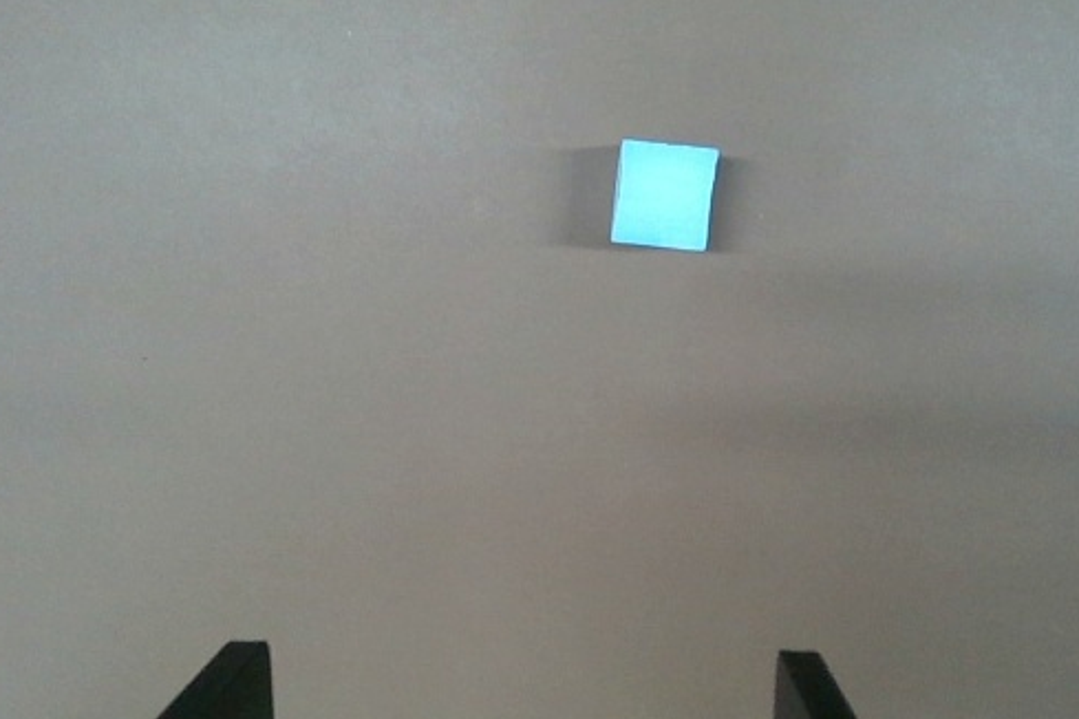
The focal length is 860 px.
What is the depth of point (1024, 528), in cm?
62.1
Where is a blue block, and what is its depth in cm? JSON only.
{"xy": [663, 179], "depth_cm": 51.8}
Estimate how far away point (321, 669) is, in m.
0.660
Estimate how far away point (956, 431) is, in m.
0.607
